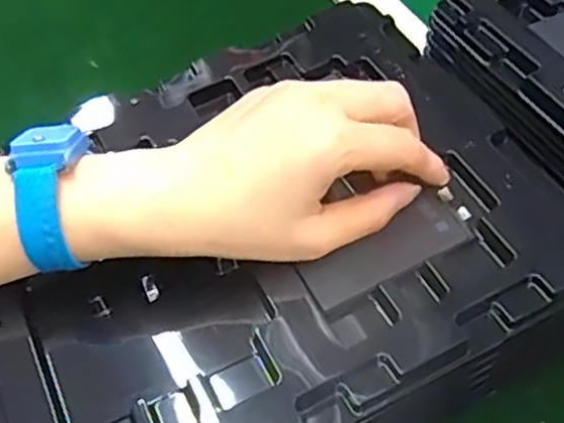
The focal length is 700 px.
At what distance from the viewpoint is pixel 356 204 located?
0.318 m

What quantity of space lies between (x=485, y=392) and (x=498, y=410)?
0.010 metres

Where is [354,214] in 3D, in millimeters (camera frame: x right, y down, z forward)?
(32, 1, 316)

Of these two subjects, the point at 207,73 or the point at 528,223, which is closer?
the point at 528,223

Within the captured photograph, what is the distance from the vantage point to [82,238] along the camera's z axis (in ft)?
0.955

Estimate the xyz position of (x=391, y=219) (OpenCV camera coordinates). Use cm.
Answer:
(5.1, 0.3, 32.8)

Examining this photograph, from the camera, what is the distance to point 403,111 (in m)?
0.312

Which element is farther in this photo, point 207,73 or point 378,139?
point 207,73

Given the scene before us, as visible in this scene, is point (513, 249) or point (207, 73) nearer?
point (513, 249)

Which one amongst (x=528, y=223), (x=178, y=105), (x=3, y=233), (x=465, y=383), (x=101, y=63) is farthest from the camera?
(x=101, y=63)

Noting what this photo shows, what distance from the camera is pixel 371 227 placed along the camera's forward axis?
12.59 inches

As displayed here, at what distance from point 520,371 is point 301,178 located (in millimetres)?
164

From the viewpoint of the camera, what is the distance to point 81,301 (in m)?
0.339

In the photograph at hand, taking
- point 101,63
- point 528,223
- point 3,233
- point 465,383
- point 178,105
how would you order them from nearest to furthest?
1. point 3,233
2. point 528,223
3. point 465,383
4. point 178,105
5. point 101,63

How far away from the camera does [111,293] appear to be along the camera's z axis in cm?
34.1

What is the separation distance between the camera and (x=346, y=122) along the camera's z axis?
0.952 ft

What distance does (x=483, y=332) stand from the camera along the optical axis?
0.993ft

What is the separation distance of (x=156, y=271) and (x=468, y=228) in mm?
151

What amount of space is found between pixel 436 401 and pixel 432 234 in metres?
0.089

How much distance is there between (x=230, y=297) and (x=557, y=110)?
0.199m

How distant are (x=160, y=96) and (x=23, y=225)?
13.2 cm

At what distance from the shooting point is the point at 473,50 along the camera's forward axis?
1.363 feet

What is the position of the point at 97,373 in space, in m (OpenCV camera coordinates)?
(-0.097, 0.085, 0.369)
